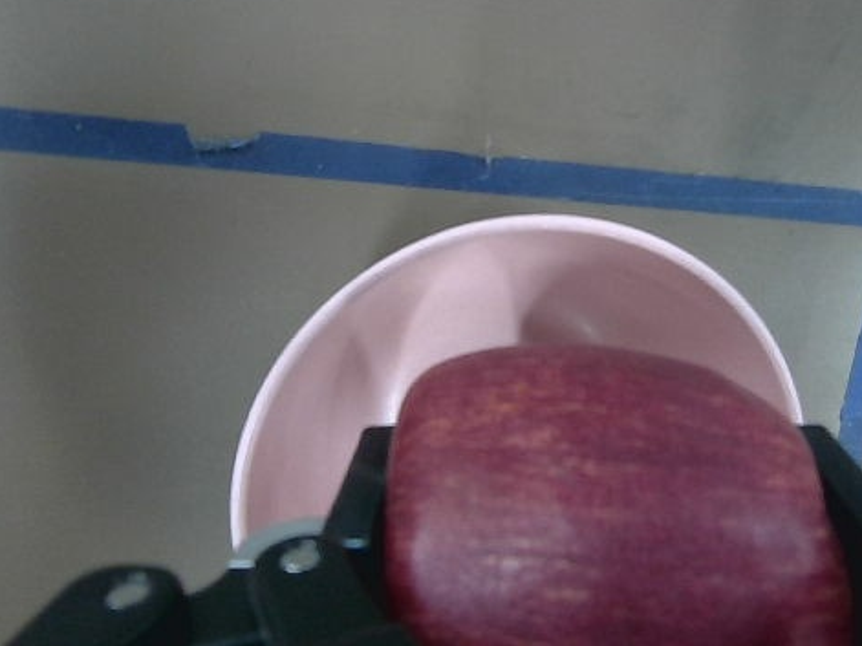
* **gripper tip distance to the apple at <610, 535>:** 1.8 inches
